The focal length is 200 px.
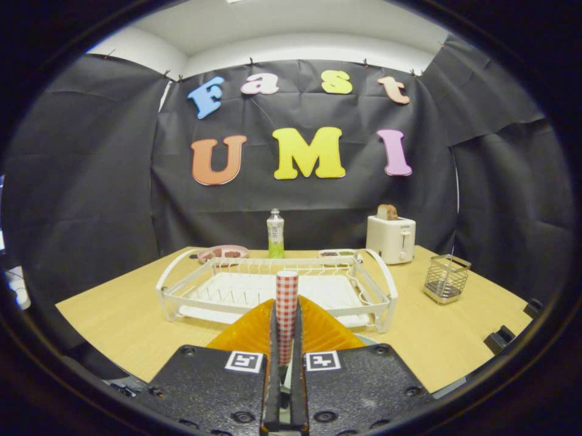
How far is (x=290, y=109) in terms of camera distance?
0.902m

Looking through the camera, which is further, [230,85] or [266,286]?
[230,85]

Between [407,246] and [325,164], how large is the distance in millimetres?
584

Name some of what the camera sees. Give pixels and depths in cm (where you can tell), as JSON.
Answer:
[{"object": "spoon", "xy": [287, 308], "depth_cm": 11.0}, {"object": "green label", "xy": [276, 233], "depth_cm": 68.4}, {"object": "pink bowl", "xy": [224, 252], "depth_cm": 78.1}, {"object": "small square wire-mesh basket", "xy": [445, 279]}, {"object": "white toaster", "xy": [391, 238], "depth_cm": 58.5}, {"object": "light wooden bench", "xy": [137, 327]}]

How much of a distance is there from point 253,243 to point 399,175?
85.6cm

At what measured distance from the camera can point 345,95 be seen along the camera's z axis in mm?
884

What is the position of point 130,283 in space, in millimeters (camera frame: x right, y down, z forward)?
(-481, 221, 396)

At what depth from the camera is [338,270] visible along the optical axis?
55.5cm

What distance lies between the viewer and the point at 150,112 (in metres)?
0.759

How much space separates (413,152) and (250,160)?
899 mm

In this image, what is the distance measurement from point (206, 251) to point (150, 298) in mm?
407

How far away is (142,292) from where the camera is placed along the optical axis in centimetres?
35.8

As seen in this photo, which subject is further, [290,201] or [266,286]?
[290,201]

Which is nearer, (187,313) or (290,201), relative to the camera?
(187,313)

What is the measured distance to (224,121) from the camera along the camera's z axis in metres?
0.911

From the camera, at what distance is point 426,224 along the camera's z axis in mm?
887

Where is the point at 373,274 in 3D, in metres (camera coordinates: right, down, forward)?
(0.256, 0.196, 0.542)

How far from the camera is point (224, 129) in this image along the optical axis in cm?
91.4
